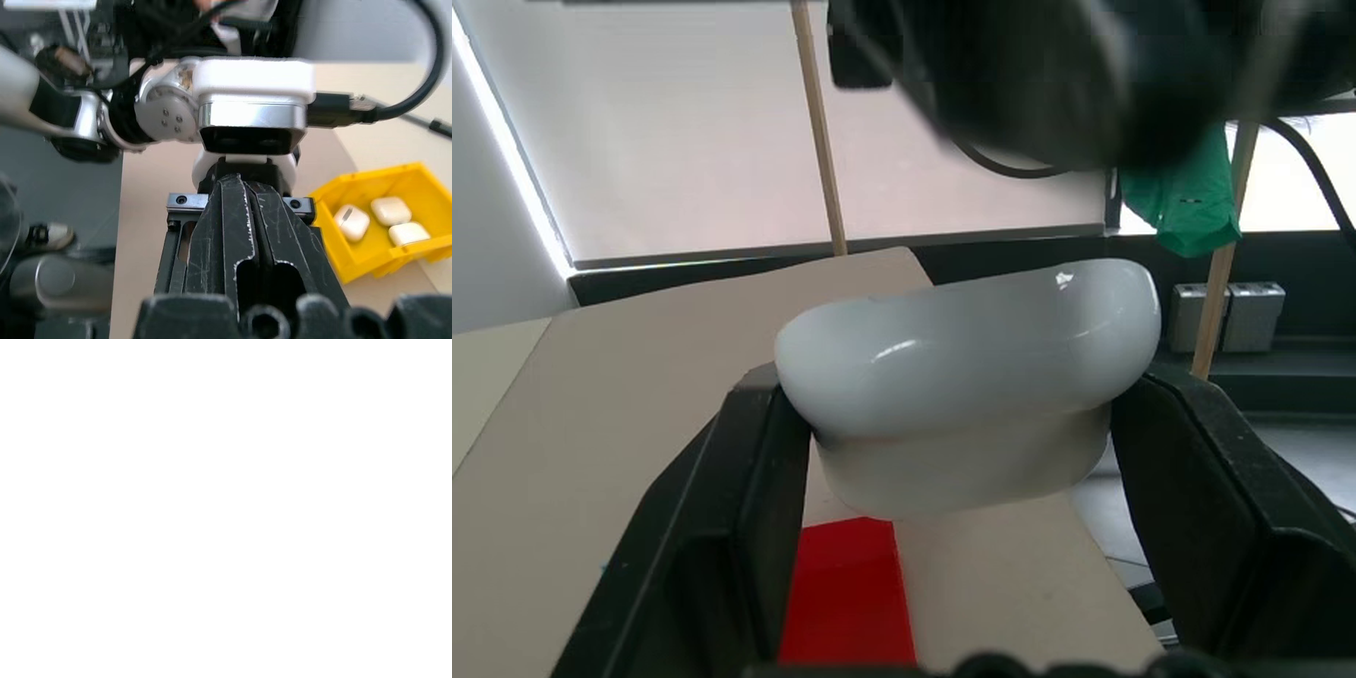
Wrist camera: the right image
Relative to the camera, the white case @ <968, 384> sits at a depth of 8 centimetres.
Relative to the camera, the point at <920, 447> sits at a depth of 9 centimetres.
Relative to the camera, the point at <842, 398> sits at a depth of 8 centimetres.
